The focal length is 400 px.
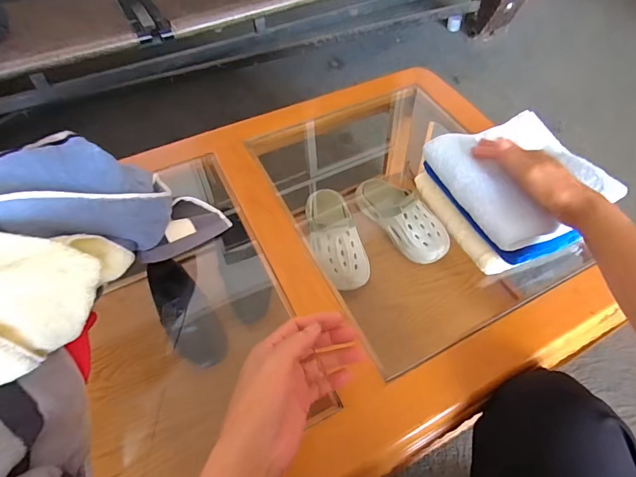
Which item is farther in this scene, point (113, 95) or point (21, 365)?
point (113, 95)

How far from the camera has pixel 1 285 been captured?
0.345m

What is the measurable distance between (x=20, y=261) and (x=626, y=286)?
0.546m

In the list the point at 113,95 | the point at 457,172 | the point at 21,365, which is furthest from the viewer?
the point at 113,95

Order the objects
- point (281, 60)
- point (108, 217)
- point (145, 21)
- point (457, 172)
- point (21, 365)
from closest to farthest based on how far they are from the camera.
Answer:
point (21, 365)
point (108, 217)
point (457, 172)
point (145, 21)
point (281, 60)

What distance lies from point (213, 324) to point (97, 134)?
2.625 ft

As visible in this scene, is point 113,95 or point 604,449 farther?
point 113,95

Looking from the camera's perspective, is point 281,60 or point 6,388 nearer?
point 6,388

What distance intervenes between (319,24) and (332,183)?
0.477 meters

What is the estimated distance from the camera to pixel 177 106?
1.345 m

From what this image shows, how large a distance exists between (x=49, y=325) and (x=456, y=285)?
70.2cm

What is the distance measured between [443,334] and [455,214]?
0.363 meters

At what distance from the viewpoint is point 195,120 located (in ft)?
4.570

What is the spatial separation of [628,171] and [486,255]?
999mm

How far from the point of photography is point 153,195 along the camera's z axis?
48.7cm

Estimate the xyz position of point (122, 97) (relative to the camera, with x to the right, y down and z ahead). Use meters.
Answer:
(-0.582, -0.420, 1.225)

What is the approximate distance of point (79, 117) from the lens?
1161 mm

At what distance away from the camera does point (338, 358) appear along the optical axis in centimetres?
37.5

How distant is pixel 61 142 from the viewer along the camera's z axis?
43.5cm

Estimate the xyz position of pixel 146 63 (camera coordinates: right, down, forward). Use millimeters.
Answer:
(-453, -465, 1086)

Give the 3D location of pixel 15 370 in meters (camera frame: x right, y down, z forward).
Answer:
(-0.242, 0.106, 0.333)

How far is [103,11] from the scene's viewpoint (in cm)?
109.7

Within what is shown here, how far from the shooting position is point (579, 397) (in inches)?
14.62
